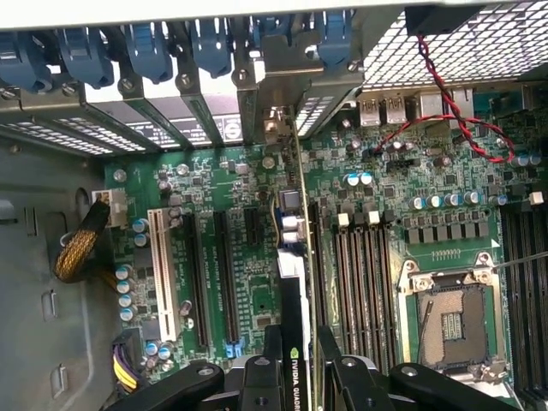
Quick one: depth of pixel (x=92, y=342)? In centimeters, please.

20.2 centimeters

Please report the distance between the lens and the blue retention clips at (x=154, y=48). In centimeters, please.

10.5 centimeters

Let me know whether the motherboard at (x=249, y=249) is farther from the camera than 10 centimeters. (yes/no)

yes

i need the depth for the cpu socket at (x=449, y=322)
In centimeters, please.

24.0 centimeters

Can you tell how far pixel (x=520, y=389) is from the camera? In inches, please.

9.6 inches

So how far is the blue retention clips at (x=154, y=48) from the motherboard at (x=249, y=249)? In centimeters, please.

15.1 centimeters

